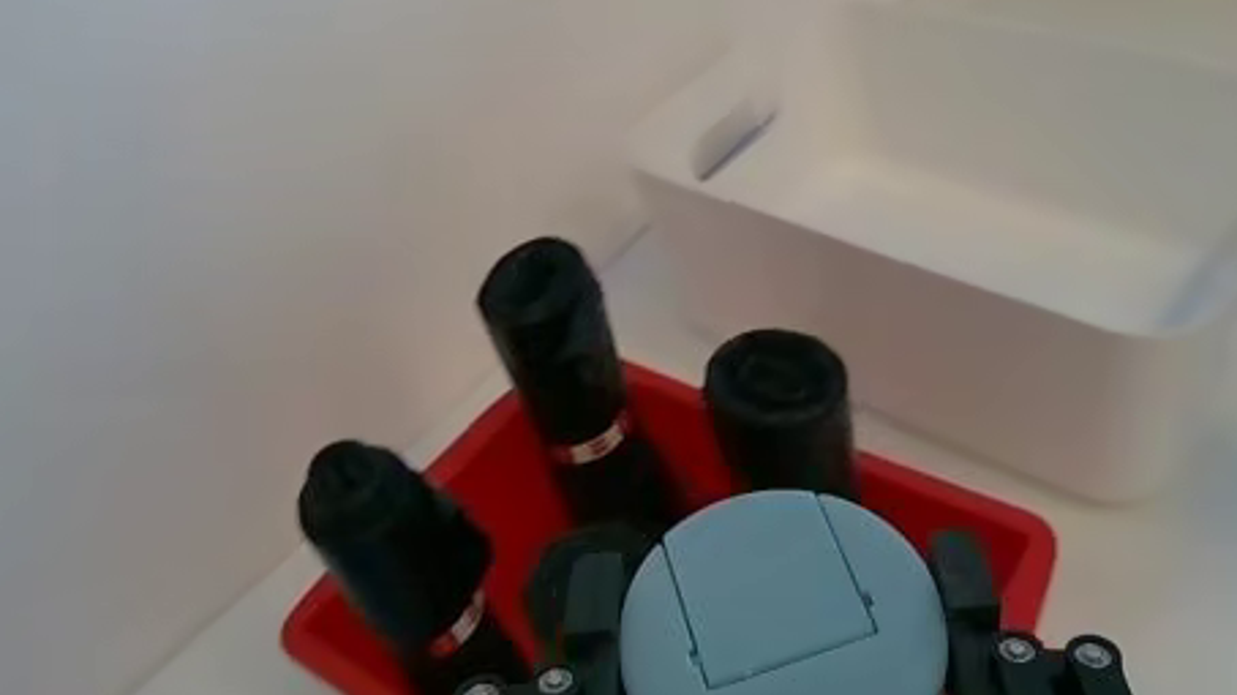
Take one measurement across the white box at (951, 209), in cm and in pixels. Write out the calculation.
Real span ≈ 21.7 cm
Opposite edges: (874, 408), (1022, 30)
Span in pixels = sqrt((1022 - 874)^2 + (408 - 30)^2) = 406 px
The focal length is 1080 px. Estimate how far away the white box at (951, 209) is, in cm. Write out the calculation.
Depth = focal length * real span / span in pixels = 1080 * 21.7 / 406 = 57.7 cm
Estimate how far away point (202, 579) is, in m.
0.483
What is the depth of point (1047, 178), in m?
0.605
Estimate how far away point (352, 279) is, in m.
0.508
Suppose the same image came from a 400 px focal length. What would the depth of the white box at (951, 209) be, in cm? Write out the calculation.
Depth = focal length * real span / span in pixels = 400 * 21.7 / 406 = 21.4 cm
